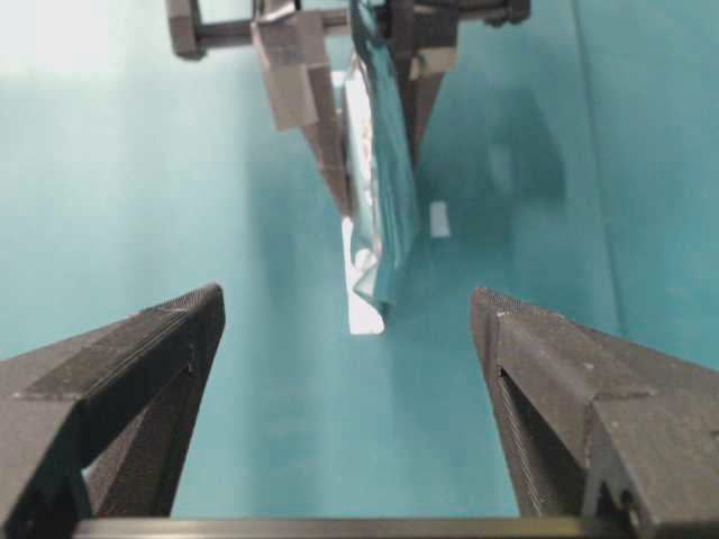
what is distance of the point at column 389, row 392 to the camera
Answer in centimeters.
35.6
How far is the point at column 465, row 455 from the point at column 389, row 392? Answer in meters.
0.047
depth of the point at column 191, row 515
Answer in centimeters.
34.0
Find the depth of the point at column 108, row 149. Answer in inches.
15.0
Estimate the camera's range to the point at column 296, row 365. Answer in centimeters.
35.7
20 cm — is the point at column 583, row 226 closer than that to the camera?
No
